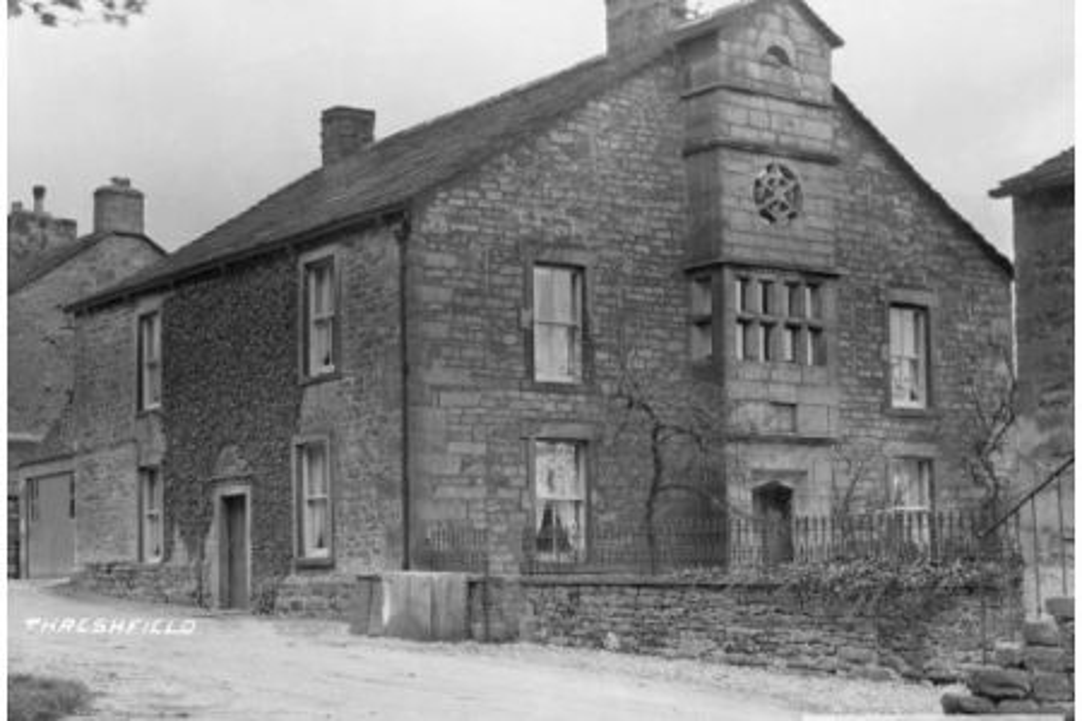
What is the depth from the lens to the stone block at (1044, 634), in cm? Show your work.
Opposite edges: (1021, 633), (1060, 633)
True size across the view ~ 30.2 cm
Apparent size = 1060 - 1021 = 39 px
Focal length ~ 1990 px
Depth = focal length * true size / apparent size = 1990 * 30.2 / 39 = 1541.0 cm
